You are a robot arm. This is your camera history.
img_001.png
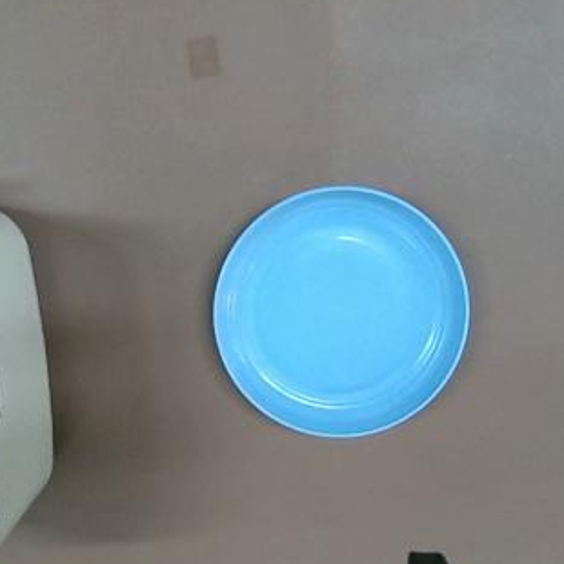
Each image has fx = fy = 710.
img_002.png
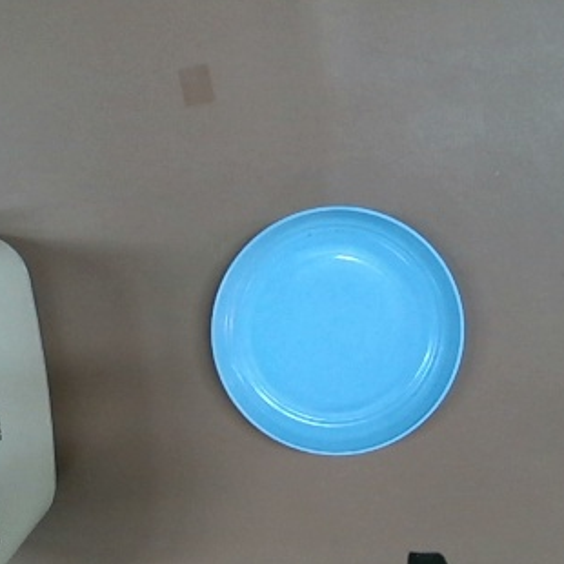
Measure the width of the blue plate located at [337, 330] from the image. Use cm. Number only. 20.2
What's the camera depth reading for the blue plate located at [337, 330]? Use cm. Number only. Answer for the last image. 57.3
